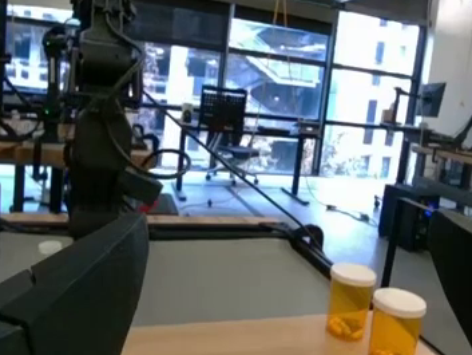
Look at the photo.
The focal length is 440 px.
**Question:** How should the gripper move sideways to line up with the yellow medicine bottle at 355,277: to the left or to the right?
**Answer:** right

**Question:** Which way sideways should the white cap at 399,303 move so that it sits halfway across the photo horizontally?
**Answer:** left

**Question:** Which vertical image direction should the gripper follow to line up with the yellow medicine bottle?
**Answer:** down

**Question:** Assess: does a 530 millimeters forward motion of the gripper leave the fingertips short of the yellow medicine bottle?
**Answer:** nope

